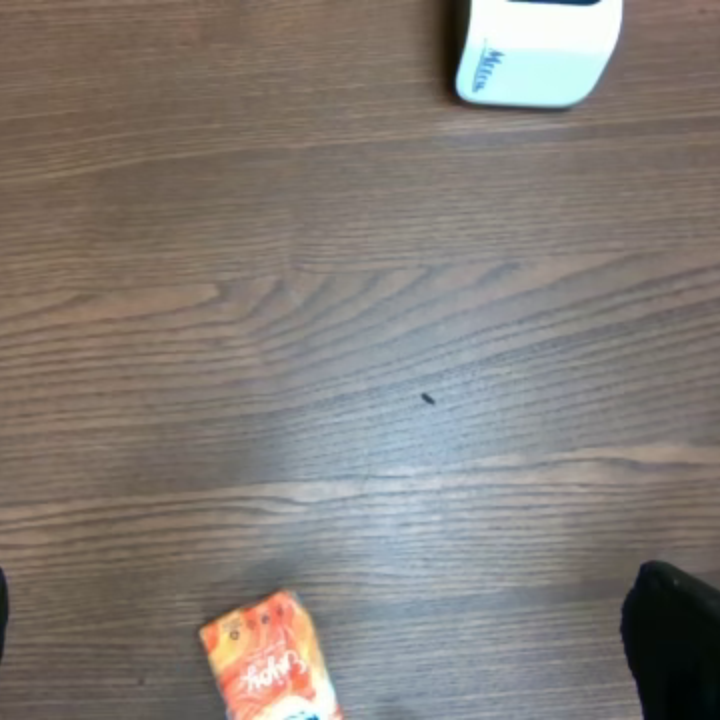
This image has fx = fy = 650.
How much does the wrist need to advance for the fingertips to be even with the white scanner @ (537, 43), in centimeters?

35.5 cm

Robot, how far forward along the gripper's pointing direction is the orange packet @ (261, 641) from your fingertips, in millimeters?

158 mm

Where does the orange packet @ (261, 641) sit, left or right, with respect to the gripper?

Left

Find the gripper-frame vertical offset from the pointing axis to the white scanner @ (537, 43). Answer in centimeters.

Up: 7.4 cm

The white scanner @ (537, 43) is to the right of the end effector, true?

Yes

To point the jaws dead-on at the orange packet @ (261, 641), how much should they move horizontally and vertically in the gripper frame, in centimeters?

Left: 2.3 cm, down: 19.4 cm

